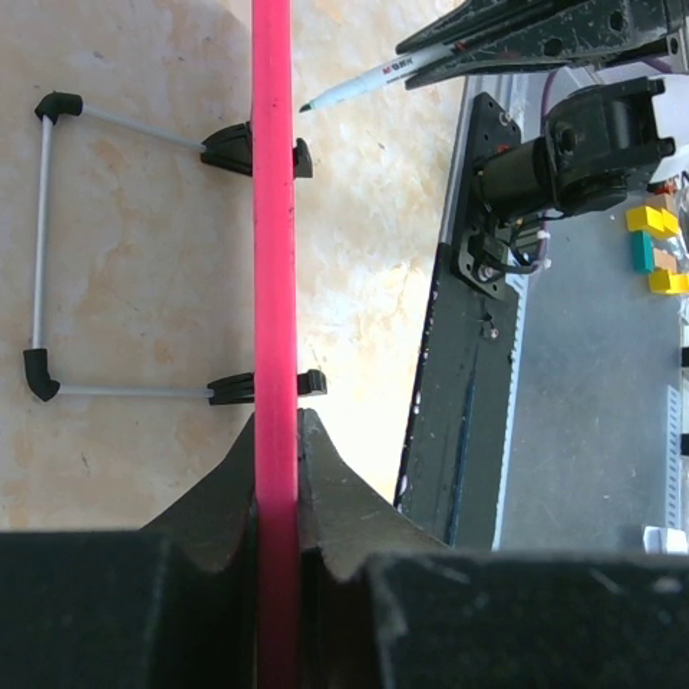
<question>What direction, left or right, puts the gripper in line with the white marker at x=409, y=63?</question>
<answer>right</answer>
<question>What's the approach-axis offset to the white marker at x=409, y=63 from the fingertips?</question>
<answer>21.9 centimeters</answer>
